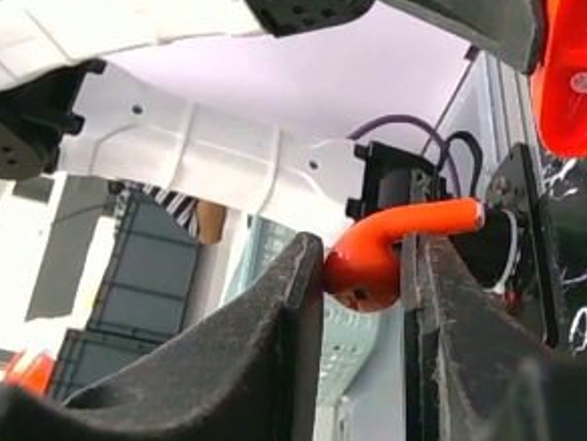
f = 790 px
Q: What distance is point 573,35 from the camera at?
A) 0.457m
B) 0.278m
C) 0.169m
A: C
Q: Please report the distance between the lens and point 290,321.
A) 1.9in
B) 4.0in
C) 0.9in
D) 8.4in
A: B
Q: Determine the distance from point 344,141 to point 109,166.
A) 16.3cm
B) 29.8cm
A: A
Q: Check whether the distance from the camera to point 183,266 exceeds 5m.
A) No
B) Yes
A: A
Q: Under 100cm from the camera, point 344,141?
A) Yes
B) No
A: A
